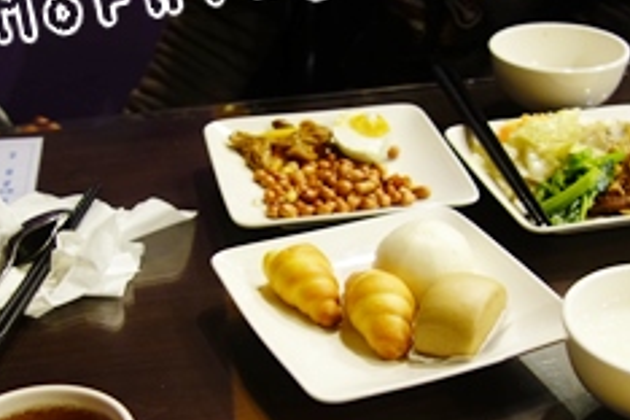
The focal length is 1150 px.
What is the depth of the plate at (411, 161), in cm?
82.0
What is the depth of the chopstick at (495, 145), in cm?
83.7
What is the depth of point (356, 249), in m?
0.66
